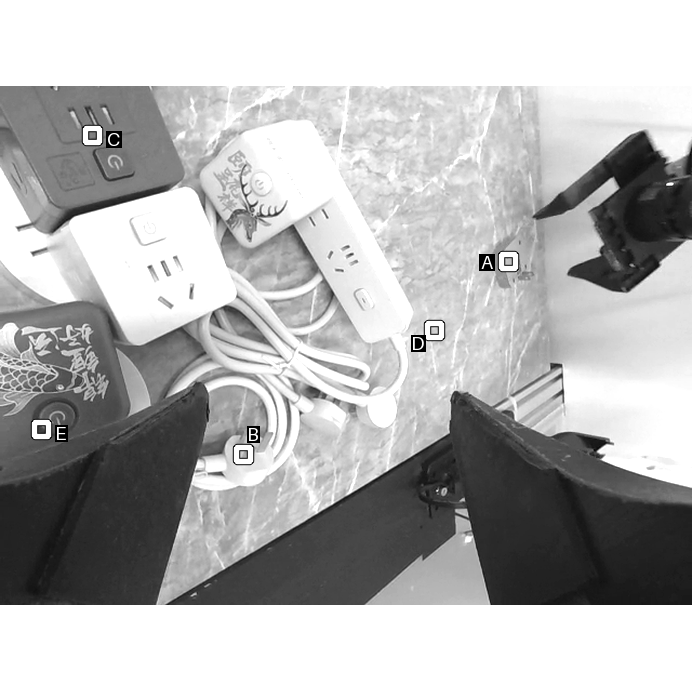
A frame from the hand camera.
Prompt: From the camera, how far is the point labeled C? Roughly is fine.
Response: 0.17 m

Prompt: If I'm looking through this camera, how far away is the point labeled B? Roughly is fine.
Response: 0.29 m

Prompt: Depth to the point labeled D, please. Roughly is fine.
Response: 0.48 m

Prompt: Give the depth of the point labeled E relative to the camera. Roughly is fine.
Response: 0.17 m

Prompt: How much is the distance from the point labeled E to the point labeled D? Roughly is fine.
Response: 0.39 m

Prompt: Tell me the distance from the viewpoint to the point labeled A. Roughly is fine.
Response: 0.55 m

